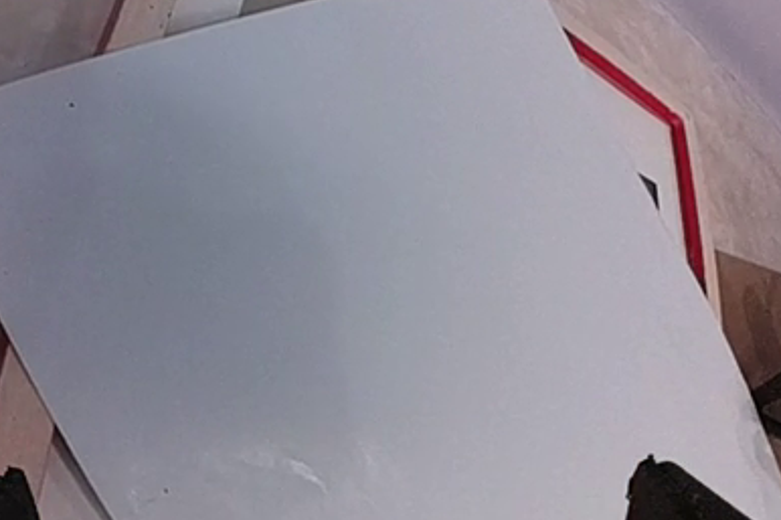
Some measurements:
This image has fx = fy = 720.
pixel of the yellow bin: Not in this picture.
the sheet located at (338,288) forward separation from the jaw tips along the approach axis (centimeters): 11.6
